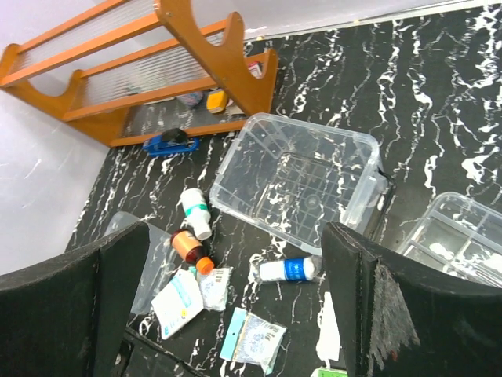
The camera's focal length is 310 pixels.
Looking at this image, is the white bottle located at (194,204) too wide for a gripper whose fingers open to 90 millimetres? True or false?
False
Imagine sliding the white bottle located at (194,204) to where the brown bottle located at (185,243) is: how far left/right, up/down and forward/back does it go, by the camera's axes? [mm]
11 left, then 71 down, then 25 back
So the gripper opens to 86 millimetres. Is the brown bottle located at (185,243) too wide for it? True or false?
False
